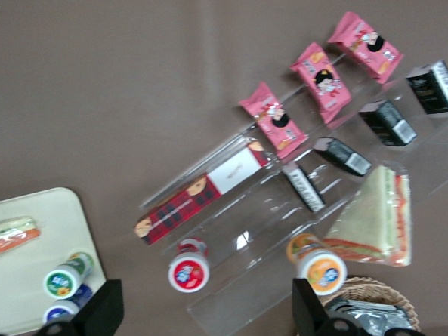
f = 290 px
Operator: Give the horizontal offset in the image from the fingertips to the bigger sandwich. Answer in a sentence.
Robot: Taken left-right from the claw, the bigger sandwich is located 193 millimetres right.
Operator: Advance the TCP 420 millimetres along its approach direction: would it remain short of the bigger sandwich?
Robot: No
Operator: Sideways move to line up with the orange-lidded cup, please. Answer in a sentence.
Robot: In the left-right direction, the orange-lidded cup is displaced from the claw by 121 millimetres right.
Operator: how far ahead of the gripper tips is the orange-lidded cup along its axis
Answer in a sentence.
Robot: The axial distance from the jaws to the orange-lidded cup is 189 millimetres.
